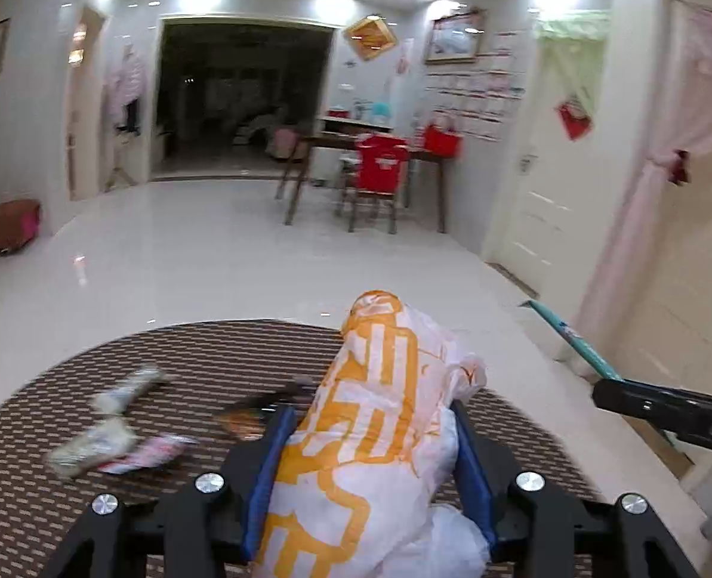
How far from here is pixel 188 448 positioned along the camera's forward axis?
23.8 centimetres

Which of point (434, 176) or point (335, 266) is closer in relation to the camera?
point (335, 266)

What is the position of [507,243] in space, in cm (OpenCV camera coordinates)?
(125.2, -39.3, 287.9)

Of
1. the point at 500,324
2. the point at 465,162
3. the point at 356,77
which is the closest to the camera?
the point at 500,324

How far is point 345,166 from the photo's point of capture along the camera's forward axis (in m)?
3.885

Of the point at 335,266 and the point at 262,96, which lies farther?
the point at 262,96

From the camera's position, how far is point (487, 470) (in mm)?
84

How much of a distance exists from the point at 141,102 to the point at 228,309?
11.366 ft

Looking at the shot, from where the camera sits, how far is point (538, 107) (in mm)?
2406

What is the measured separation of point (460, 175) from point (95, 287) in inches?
120.97

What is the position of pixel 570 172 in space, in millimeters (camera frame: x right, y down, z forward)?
(1500, -860, 2207)

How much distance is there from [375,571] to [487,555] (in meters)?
0.027

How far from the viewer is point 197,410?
0.899ft

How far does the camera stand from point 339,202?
3.786 m

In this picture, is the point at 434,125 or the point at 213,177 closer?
the point at 434,125

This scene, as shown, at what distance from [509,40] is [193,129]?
4.278 metres

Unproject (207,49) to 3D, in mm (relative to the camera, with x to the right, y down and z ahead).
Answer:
(-2086, -3409, 4107)

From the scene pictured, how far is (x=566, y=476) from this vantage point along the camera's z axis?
237 mm

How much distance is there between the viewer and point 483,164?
295.8 centimetres

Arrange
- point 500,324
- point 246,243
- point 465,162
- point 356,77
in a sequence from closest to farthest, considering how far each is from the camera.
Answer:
point 500,324
point 246,243
point 465,162
point 356,77

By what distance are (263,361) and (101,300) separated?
1846 millimetres

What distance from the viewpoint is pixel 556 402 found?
4.857 ft

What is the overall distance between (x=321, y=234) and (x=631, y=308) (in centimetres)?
230.1
